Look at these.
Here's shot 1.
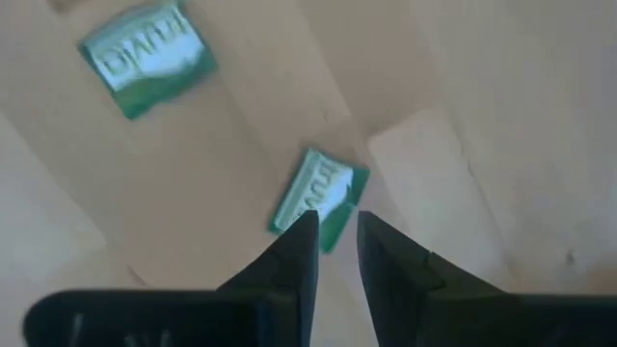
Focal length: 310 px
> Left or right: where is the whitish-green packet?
left
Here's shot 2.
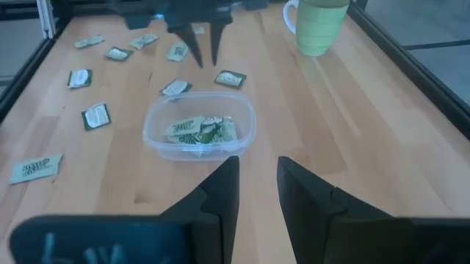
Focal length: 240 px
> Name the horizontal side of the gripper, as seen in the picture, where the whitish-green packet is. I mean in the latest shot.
left
